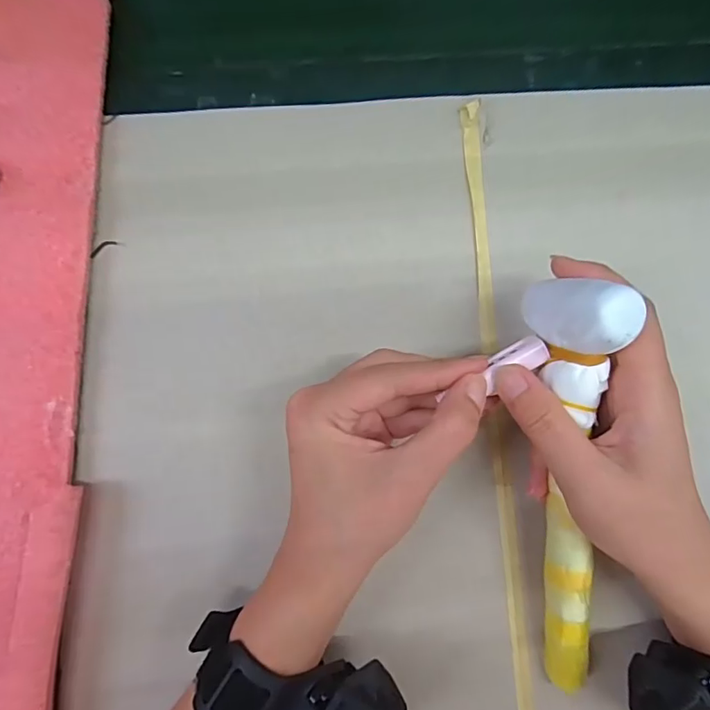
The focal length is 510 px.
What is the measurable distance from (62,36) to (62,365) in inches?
7.23

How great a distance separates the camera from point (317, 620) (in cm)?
22.6

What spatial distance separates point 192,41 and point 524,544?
1.202 feet

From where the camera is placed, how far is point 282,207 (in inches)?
12.24

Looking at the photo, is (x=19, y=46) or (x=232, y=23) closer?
(x=19, y=46)

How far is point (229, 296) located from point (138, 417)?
0.085 m

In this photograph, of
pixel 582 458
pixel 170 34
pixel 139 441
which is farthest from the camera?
pixel 170 34

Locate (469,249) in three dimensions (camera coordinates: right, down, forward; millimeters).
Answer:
(69, -63, 302)

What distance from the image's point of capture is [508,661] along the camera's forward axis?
0.279 meters

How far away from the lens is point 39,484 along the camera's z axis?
276mm

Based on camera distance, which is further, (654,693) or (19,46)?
(19,46)

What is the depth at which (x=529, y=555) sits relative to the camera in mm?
284

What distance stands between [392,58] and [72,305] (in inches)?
9.34

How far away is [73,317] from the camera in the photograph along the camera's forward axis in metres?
0.287

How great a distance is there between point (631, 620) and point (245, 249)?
1.026 ft

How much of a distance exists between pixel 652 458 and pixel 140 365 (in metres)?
0.264

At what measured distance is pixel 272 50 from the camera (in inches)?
13.72

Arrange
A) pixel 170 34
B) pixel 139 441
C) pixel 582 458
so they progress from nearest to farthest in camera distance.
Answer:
pixel 582 458, pixel 139 441, pixel 170 34

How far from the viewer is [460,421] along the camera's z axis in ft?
0.704

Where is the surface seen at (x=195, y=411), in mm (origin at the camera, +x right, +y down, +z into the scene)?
(-89, 32, 298)

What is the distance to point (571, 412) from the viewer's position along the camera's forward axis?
224mm

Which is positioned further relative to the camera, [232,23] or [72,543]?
[232,23]

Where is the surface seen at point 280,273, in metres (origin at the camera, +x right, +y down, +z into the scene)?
(-0.043, -0.048, 0.309)
